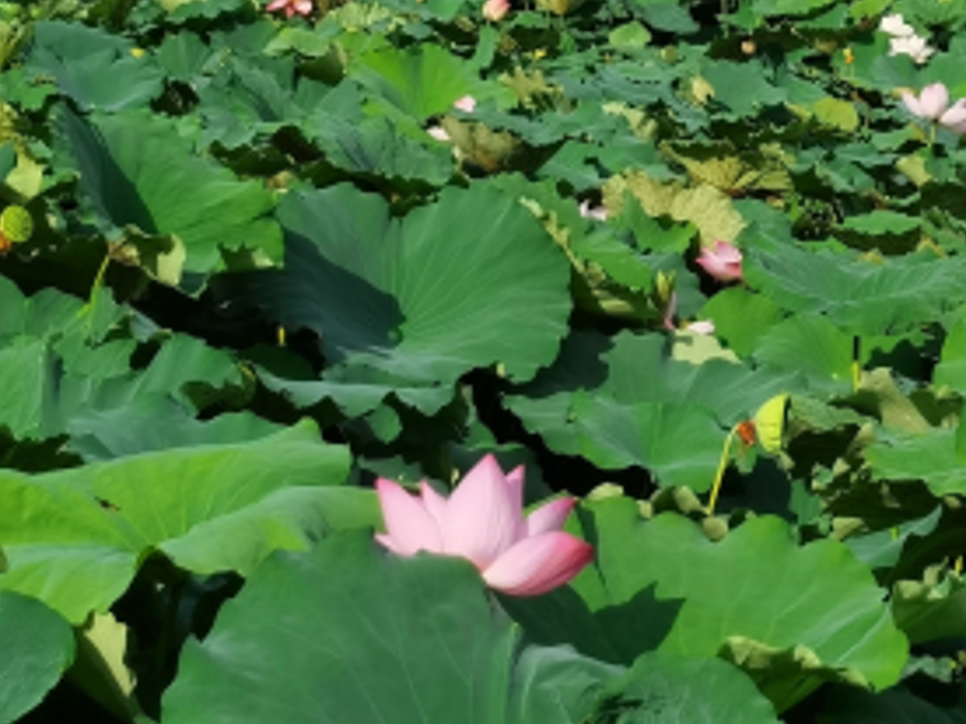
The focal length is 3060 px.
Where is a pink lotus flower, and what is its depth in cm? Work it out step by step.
Location: (488, 529)
Edge pixels: (379, 501), (593, 557)
Span in pixels = sqrt((593 - 379)^2 + (557 - 501)^2) = 221 px
True span: about 18.0 cm
Distance from the camera = focal length * true span / span in pixels = 3060 * 18.0 / 221 = 249.2 cm
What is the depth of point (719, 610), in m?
2.508
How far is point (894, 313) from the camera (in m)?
2.636
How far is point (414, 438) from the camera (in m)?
2.573
